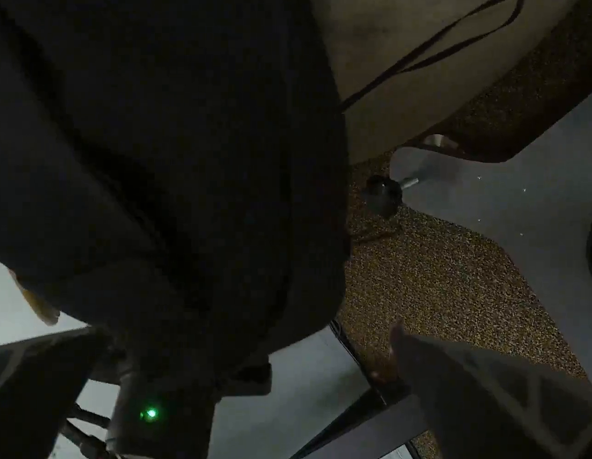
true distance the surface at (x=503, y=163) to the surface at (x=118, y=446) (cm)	47.9
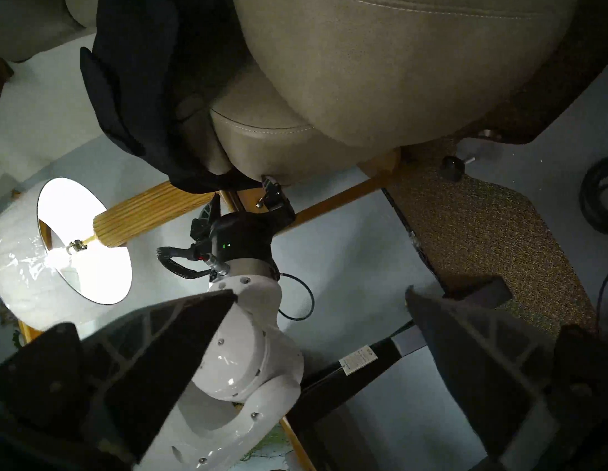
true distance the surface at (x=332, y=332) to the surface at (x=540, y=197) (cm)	85.6
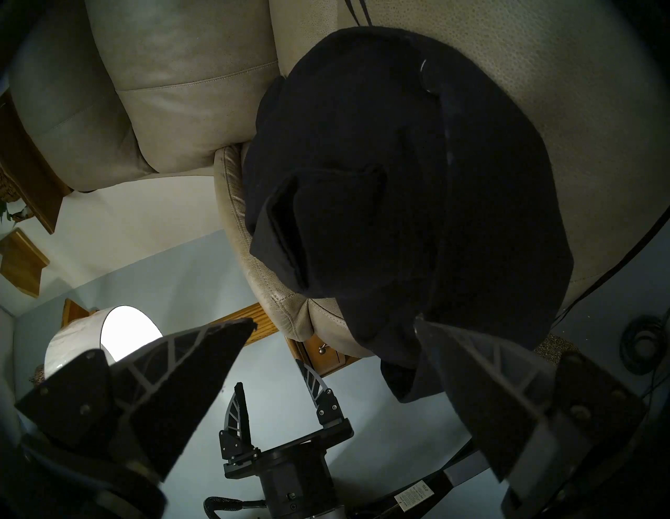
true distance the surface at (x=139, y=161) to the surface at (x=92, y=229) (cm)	96.8
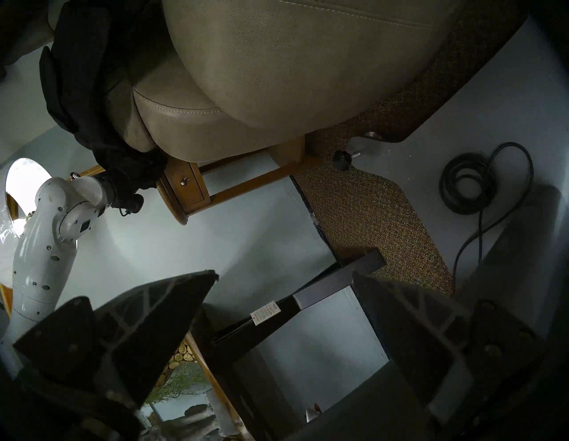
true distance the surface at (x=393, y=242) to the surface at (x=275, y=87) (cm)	70.9
